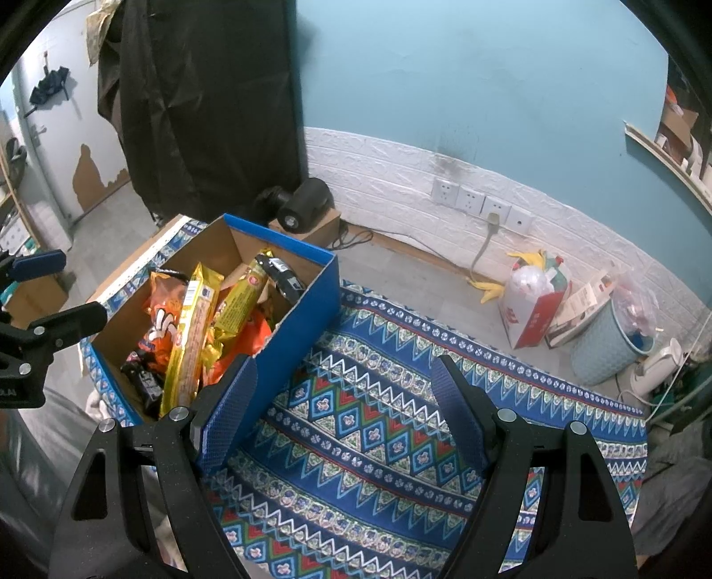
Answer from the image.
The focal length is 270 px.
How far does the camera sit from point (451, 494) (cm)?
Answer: 24.7 cm
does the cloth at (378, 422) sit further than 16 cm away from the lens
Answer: yes
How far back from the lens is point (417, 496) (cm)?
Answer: 24.8 cm
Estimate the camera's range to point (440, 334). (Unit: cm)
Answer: 36.9 cm
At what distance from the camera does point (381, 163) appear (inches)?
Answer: 33.2 in
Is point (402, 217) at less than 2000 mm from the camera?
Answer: yes
